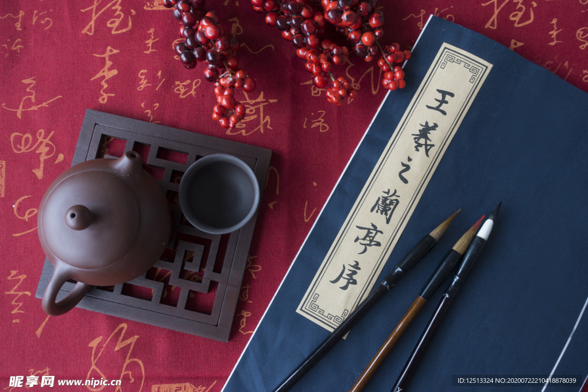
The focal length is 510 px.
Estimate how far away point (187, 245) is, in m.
0.358
